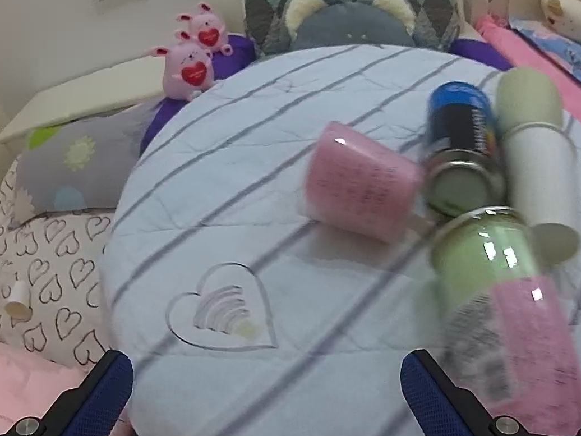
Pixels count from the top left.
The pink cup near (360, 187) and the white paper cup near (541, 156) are 145 mm apart.
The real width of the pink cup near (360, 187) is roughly 66 mm.
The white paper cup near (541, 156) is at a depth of 181 mm.
